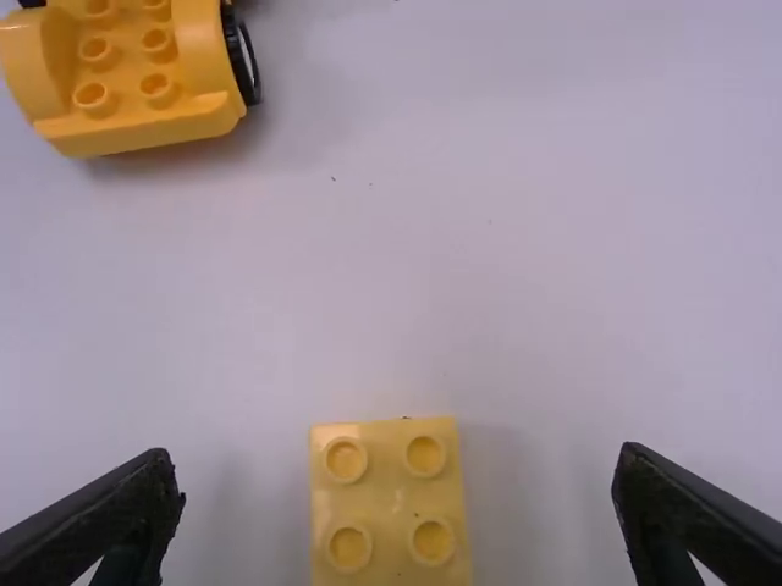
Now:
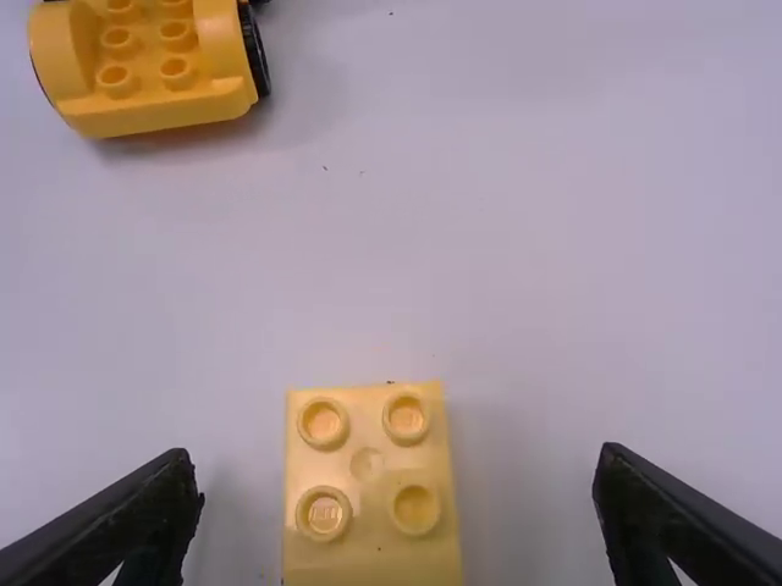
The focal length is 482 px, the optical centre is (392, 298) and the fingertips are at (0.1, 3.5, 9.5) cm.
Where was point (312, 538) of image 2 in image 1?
[338, 571]
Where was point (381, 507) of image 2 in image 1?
[402, 541]
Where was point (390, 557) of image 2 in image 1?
[409, 582]
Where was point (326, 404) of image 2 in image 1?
[348, 443]
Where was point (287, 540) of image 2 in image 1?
[315, 571]
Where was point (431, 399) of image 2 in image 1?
[447, 438]
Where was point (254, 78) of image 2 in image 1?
[241, 91]
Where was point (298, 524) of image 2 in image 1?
[325, 557]
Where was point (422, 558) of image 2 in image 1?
[438, 581]
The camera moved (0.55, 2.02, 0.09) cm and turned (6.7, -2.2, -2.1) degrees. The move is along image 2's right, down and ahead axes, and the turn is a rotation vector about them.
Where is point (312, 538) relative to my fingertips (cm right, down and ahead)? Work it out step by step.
Same point in image 1: (338, 571)
Lens distortion: small
Corrected for the turn = (338, 571) rotated by (-6.7, 2.2, 2.1) degrees = (341, 648)
Shift in y = 648 - 538 = 110 px
Pixels from centre = 648 - 298 = 350 px
Depth = (focal length * move down - pixels from centre * move ahead) / shift = (482 * 2.02 - 350 * 0.09) / 110 = (973.64 - 31.5) / 110 = 942.14 / 110 = 8.6 cm
Right of the camera = (x - centre x) * depth / focal length = (312 - 392) * 8.6 / 482 = -1.4 cm
Down from the camera = (y - centre y) * depth / focal length = (538 - 298) * 8.6 / 482 = 4.3 cm
From the fingertips = (right, down, depth) - fingertips = (-1.4, 4.3, 8.6) - (0.1, 3.5, 9.5) = (-1.5, 0.8, -0.9) cm
Between the fingers? yes
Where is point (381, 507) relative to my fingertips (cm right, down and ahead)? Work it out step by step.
Same point in image 1: (402, 541)
Lens distortion: small
Corrected for the turn = (402, 541) rotated by (-6.7, 2.2, 2.1) degrees = (411, 617)
Shift in y = 617 - 507 = 110 px
Pixels from centre = 617 - 298 = 319 px
Depth = (focal length * move down - pixels from centre * move ahead) / shift = (482 * 2.02 - 319 * 0.09) / 110 = (973.64 - 28.71) / 110 = 944.93 / 110 = 8.6 cm
Right of the camera = (x - centre x) * depth / focal length = (381 - 392) * 8.6 / 482 = -0.2 cm
Down from the camera = (y - centre y) * depth / focal length = (507 - 298) * 8.6 / 482 = 3.7 cm
From the fingertips = (right, down, depth) - fingertips = (-0.2, 3.7, 8.6) - (0.1, 3.5, 9.5) = (-0.3, 0.2, -0.9) cm
Between the fingers? yes
